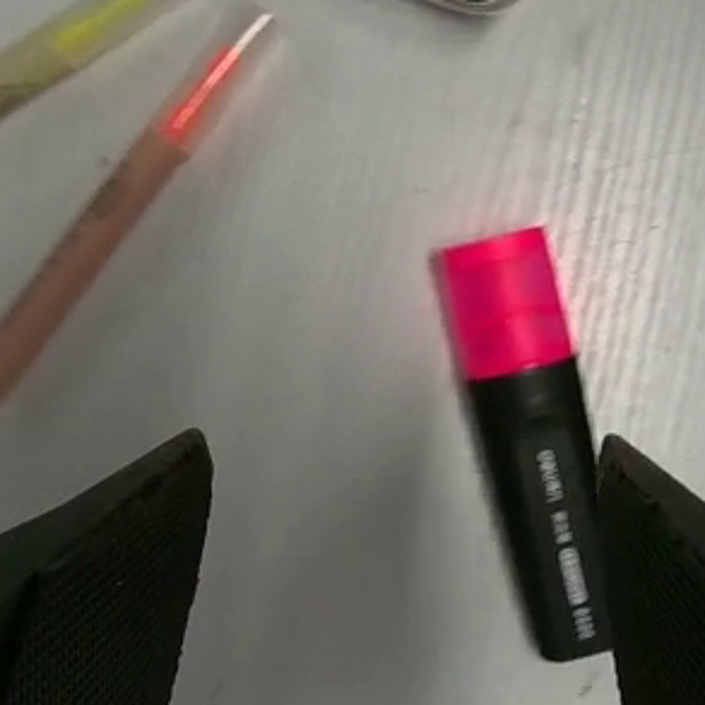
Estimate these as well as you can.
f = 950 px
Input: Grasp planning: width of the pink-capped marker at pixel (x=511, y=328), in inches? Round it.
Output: 1 in
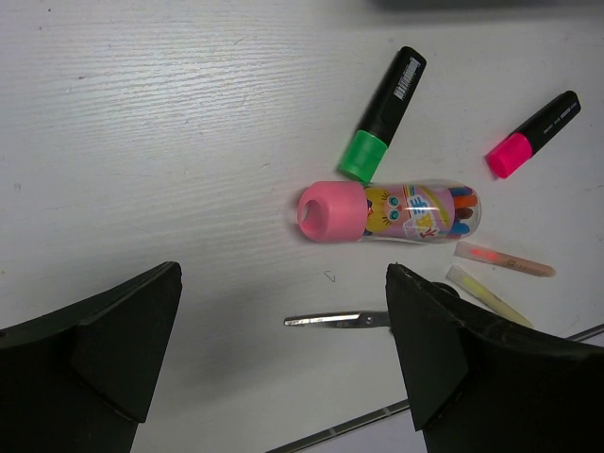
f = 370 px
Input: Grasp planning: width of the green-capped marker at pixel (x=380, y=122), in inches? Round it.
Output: 1 in
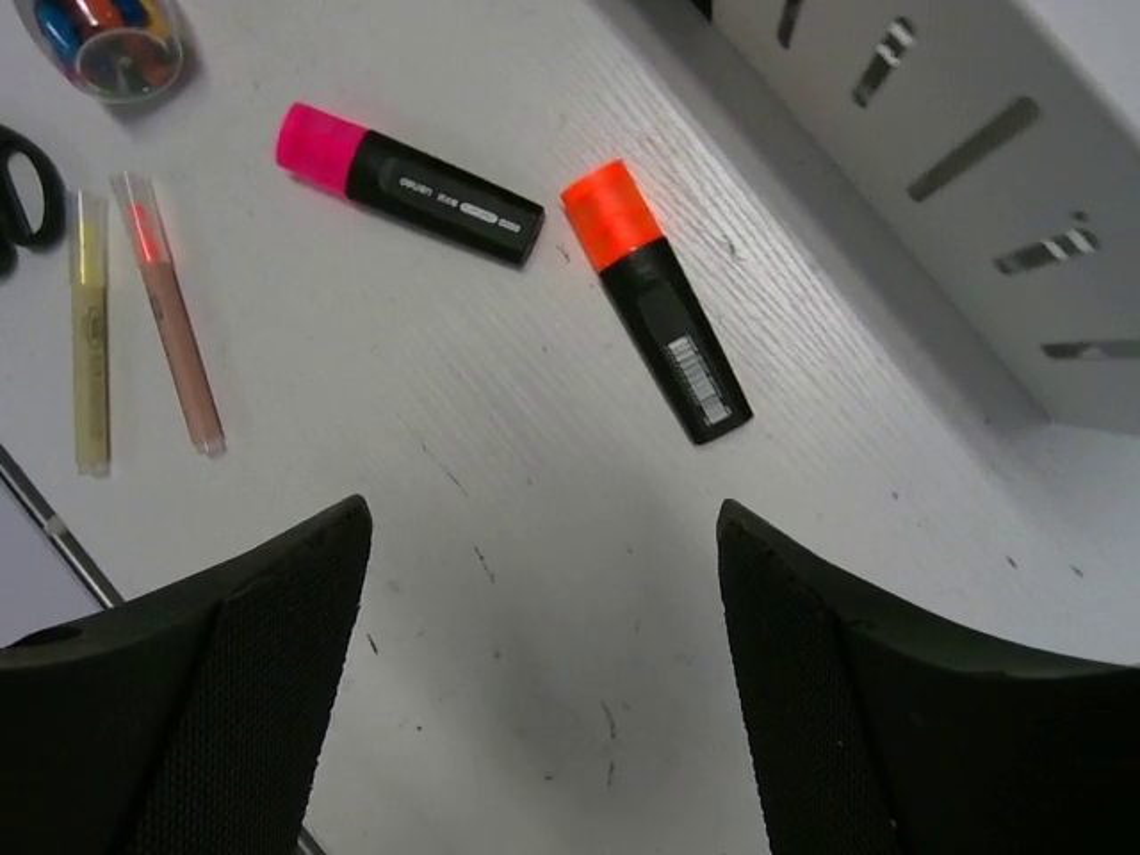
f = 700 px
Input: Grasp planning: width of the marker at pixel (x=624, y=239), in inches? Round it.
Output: 1 in
